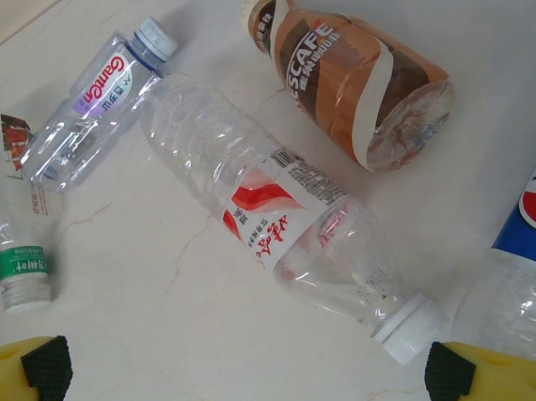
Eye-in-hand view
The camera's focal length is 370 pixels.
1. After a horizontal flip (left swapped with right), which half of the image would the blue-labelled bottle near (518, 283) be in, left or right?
left
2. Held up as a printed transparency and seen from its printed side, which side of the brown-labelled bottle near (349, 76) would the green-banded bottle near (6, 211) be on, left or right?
left
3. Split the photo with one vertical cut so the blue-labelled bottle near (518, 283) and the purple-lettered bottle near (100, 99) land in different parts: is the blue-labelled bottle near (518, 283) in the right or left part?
right
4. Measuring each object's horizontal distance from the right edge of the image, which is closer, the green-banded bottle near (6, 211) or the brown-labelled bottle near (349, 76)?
the brown-labelled bottle
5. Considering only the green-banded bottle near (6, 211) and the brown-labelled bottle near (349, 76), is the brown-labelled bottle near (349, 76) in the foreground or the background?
the foreground
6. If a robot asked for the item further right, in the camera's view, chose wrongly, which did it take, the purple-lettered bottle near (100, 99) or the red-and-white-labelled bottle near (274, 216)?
the purple-lettered bottle
